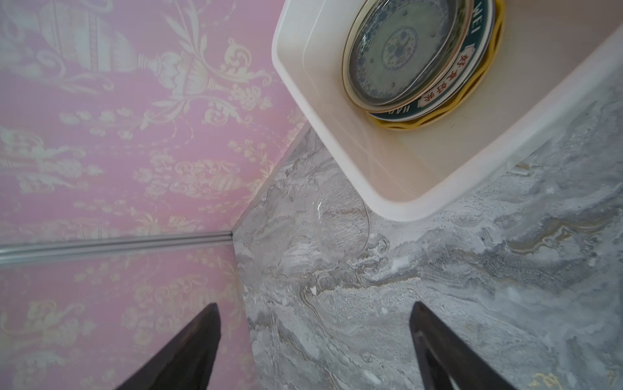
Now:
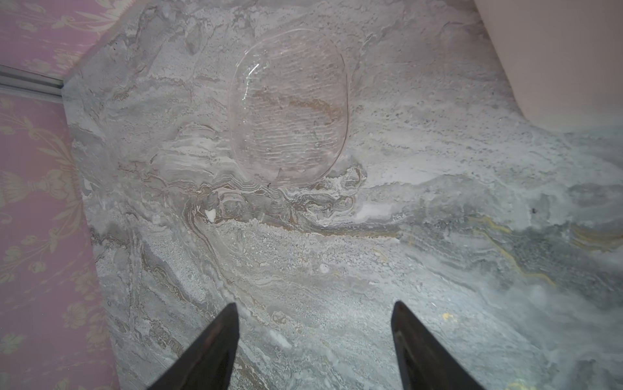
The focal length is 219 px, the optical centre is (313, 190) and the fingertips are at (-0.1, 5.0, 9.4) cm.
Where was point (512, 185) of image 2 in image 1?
[464, 227]
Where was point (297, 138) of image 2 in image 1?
[349, 231]
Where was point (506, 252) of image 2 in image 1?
[481, 269]
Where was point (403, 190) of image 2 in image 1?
[411, 245]
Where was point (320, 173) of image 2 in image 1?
[364, 247]
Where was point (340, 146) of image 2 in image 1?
[370, 229]
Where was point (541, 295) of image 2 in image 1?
[515, 293]
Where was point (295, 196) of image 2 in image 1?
[356, 265]
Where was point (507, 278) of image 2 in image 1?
[490, 287]
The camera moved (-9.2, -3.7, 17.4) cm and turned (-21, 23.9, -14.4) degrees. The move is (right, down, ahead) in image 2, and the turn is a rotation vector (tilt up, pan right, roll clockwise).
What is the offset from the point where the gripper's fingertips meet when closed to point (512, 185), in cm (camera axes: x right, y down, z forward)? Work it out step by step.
Match in image 1: (464, 227)
Lens distortion: small
Without the rotation = (464, 227) rotated by (21, -23.9, 14.4) degrees = (351, 166)
Shift in x = 351 - 512 = -161 px
Pixels from centre = 351 - 313 = 38 px
Depth = (focal length · move right - pixels from centre · move ahead) / shift = (219 · (-9.2) - 38 · 17.4) / (-161) = (-2014.8 - 661.2) / (-161) = -2676 / (-161) = 16.6 cm
Right of the camera = (x - centre x) · depth / focal length = (512 - 313) · 16.6 / 219 = 15.1 cm
Down from the camera = (y - centre y) · depth / focal length = (185 - 190) · 16.6 / 219 = -0.4 cm
Offset = (right, down, depth) - fingertips = (15.1, -0.4, 16.6) - (-0.1, 5.0, 9.4) = (15.2, -5.4, 7.2) cm
Between the fingers? no
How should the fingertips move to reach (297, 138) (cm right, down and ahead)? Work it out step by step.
Match in image 1: (349, 231)
Lens distortion: small
Without the rotation = (349, 231) rotated by (21, -23.9, 14.4) degrees = (255, 145)
Shift in x = 255 - 297 = -42 px
Pixels from centre = 255 - 313 = -58 px
Depth = (focal length · move right - pixels from centre · move ahead) / shift = (219 · (-9.2) - (-58) · 17.4) / (-42) = (-2014.8 - (-1009.2)) / (-42) = -1005.6 / (-42) = 23.9 cm
Right of the camera ≈ -1.8 cm
Down from the camera ≈ -5.2 cm
Offset = (right, down, depth) - fingertips = (-1.8, -5.2, 23.9) - (-0.1, 5.0, 9.4) = (-1.7, -10.2, 14.5) cm
Between the fingers? no
